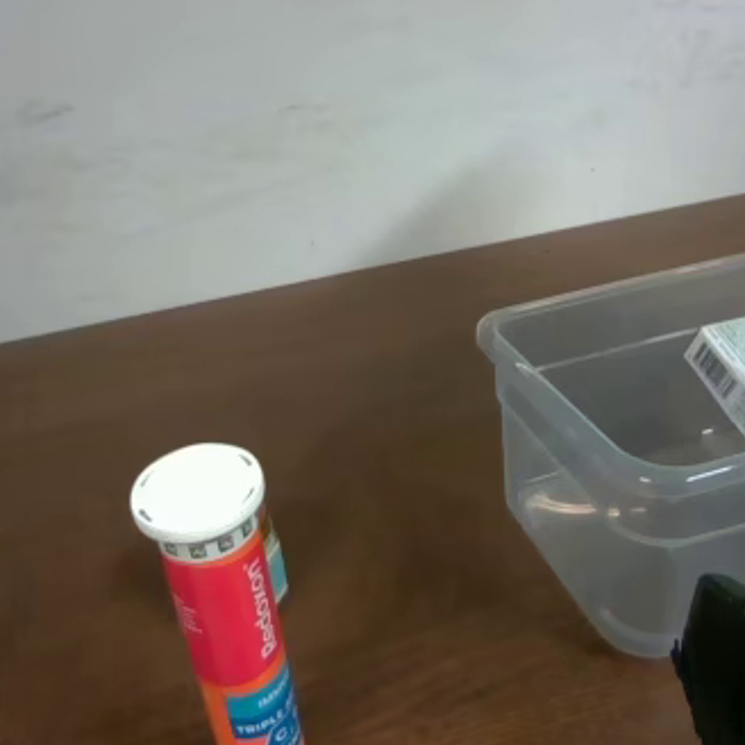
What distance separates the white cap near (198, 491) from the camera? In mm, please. About 185 mm
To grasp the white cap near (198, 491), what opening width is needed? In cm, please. About 3.3 cm
